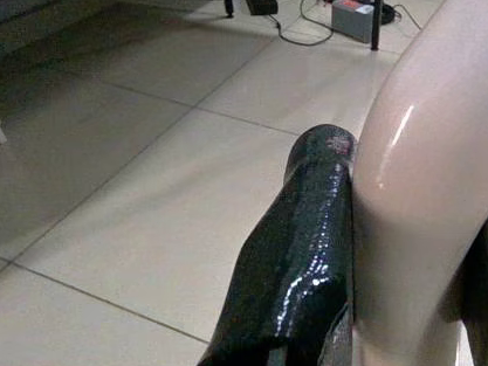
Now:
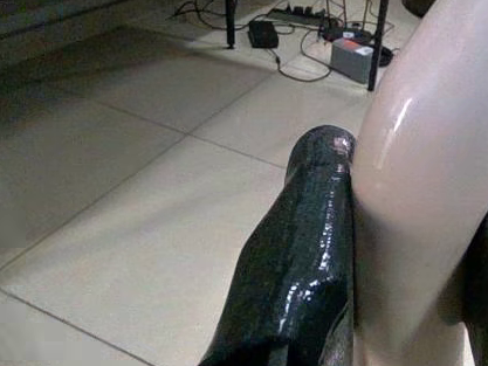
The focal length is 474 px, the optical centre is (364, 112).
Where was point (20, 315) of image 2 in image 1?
[49, 291]
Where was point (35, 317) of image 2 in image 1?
[64, 292]
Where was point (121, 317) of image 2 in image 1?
[145, 287]
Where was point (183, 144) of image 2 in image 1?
[190, 117]
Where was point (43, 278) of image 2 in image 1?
[67, 256]
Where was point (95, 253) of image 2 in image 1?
[114, 228]
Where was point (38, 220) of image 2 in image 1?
[55, 201]
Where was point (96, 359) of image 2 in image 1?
[125, 328]
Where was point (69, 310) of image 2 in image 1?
[95, 284]
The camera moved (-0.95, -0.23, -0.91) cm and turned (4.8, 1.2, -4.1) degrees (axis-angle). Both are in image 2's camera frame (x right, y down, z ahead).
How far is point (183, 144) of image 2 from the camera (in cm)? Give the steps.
Same point in image 1: (190, 117)
Lens distortion: small
With the camera's turn undone = (190, 117) rotated by (-4.8, -1.2, 4.1) degrees = (177, 144)
Disparity in x = 177 - 183 = -6 px, too small to triangulate
Depth ≈ 111.0 cm
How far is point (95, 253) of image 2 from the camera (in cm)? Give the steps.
Same point in image 1: (114, 228)
Lens distortion: small
With the camera's turn undone = (114, 228) rotated by (-4.8, -1.2, 4.1) degrees = (86, 253)
Disparity in x = 86 - 95 = -9 px, too small to triangulate
Depth ≈ 82.6 cm
